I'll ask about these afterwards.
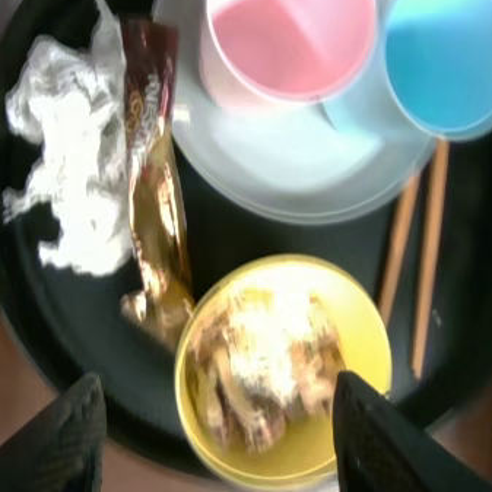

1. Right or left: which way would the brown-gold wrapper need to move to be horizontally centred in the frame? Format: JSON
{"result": "right"}
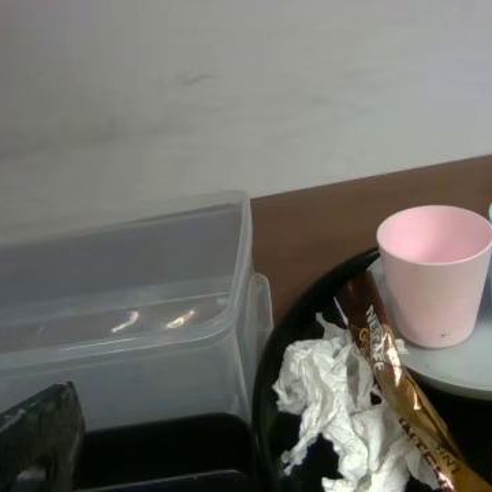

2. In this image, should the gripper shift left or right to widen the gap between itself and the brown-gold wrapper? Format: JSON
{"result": "left"}
